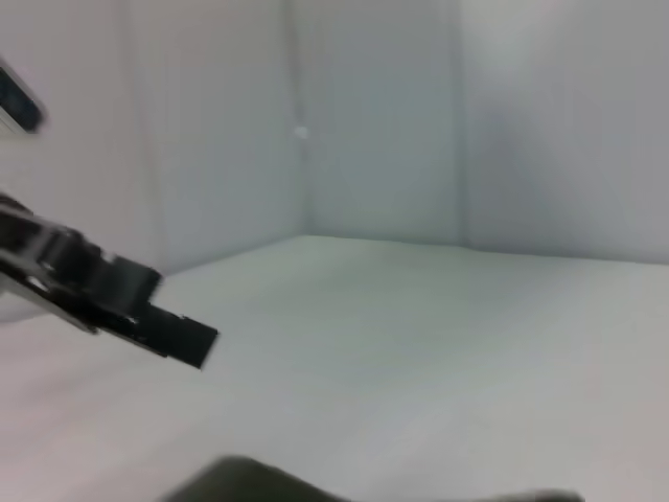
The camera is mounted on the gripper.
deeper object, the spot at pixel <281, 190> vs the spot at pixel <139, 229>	spot at pixel <281, 190>
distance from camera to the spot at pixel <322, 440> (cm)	52
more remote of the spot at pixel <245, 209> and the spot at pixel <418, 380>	spot at pixel <245, 209>
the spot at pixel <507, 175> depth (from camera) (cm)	109
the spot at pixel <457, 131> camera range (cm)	113
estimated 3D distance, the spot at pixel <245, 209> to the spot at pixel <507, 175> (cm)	51
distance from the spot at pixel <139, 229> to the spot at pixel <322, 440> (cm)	67
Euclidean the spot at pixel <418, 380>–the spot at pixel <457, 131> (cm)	62
